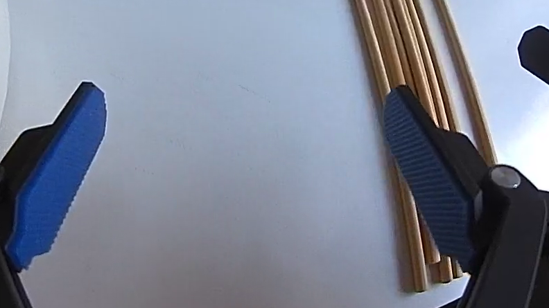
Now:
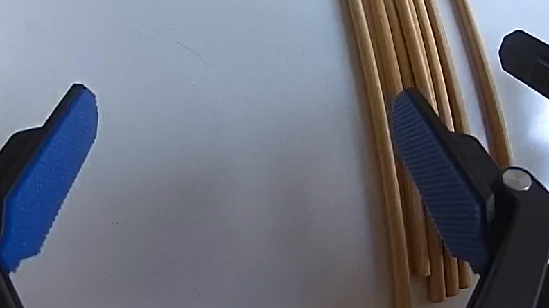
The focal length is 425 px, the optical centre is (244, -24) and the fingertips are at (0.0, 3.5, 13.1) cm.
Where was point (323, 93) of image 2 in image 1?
[343, 123]
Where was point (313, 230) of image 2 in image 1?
[329, 231]
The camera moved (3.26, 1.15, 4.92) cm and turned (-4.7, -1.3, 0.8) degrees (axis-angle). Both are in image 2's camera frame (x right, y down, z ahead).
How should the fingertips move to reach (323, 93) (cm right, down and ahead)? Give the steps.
In image 1: (343, 123)
Lens distortion: too large to triangulate
Depth by eye ≈ 18.2 cm
Right of the camera ≈ 3.5 cm
Down from the camera ≈ 5.2 cm
From the fingertips = (right, down, depth) - fingertips = (3.5, 5.2, 18.2) - (0.0, 3.5, 13.1) = (3.5, 1.7, 5.1) cm
Would closing now pinch that exact spot? no
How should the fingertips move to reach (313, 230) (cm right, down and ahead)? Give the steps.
In image 1: (329, 231)
Lens distortion: too large to triangulate
Depth by eye ≈ 14.5 cm
Right of the camera ≈ 2.7 cm
Down from the camera ≈ 10.0 cm
From the fingertips = (right, down, depth) - fingertips = (2.7, 10.0, 14.5) - (0.0, 3.5, 13.1) = (2.7, 6.5, 1.4) cm
Would closing now pinch that exact spot? no
